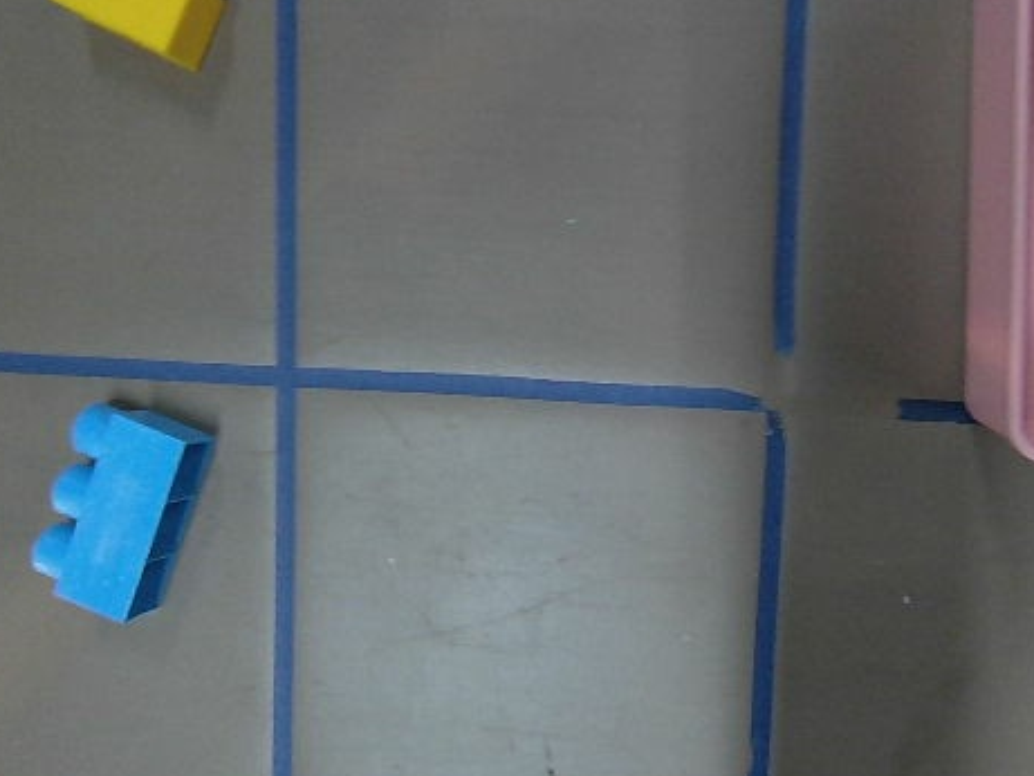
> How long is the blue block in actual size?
4 in
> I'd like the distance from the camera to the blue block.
19 in
